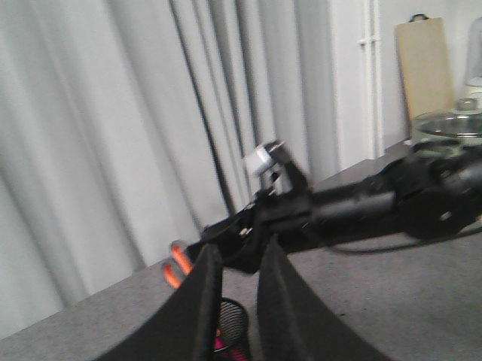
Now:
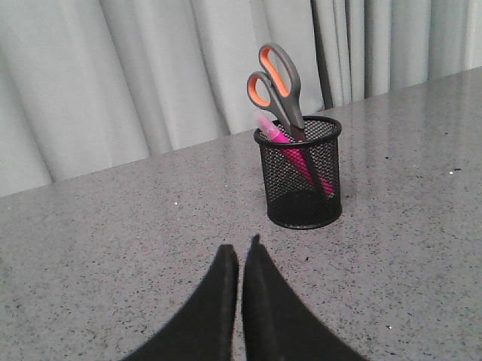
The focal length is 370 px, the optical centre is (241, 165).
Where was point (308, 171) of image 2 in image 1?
out of view
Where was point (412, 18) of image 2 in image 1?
[293, 136]
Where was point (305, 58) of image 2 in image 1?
[208, 182]
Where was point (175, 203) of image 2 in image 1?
out of view
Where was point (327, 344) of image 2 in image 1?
on the gripper
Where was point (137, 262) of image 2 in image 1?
out of view
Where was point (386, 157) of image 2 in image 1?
hidden
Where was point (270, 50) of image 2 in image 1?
[179, 247]
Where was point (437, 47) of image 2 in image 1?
[316, 153]
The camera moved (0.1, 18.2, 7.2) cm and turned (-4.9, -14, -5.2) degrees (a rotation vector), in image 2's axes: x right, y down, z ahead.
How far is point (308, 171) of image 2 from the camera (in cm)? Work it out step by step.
Same point in image 1: out of view, so can't triangulate
Depth by eye ≈ 36.2 cm
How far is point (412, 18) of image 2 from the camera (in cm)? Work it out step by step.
Same point in image 1: (293, 136)
Lens distortion: small
Corrected for the turn = (293, 136) rotated by (4.9, 14, 5.2) degrees = (396, 110)
Parallax in y = 110 − 18 = 92 px
Pixels from centre = 110 − 165 = -55 px
Depth = (focal length × move down − pixels from centre × move ahead) ÷ parallax = (370 × 18.2 − (-55) × 7.2) ÷ 92 = (6734 − (-396)) ÷ 92 = 7130 ÷ 92 = 77.5 cm
